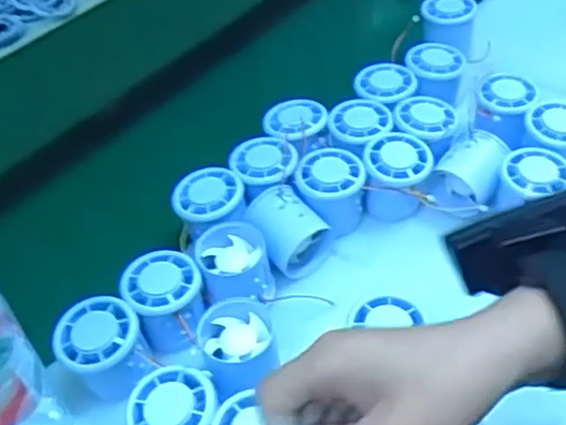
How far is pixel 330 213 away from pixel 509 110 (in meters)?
0.189

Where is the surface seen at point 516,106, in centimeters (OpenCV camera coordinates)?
(20.4, -9.3, 59.2)

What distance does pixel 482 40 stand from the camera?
27.36 inches

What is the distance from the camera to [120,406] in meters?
0.488

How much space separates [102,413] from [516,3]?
2.158 ft

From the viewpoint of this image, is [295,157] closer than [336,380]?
No

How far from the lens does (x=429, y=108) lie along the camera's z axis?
59.4 cm

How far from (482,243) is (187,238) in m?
0.322

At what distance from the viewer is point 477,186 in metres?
0.556

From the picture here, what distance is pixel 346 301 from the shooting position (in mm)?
532

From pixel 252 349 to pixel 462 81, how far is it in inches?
12.92

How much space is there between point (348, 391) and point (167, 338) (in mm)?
258

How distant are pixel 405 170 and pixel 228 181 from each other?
0.143 meters

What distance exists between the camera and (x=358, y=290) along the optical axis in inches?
21.47

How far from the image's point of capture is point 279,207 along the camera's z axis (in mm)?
534

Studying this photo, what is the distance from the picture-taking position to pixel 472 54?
26.49 inches

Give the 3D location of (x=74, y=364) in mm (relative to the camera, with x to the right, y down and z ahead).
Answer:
(-136, 99, 451)

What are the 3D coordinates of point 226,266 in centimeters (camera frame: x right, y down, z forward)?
(-4.2, 4.1, 51.5)

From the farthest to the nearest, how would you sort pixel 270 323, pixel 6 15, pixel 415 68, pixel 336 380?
pixel 6 15 > pixel 415 68 > pixel 270 323 > pixel 336 380

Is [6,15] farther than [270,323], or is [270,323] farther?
[6,15]

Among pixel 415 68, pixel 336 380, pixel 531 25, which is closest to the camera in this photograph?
pixel 336 380

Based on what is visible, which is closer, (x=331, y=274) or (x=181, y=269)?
(x=181, y=269)

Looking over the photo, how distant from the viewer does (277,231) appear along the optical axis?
52.4 centimetres
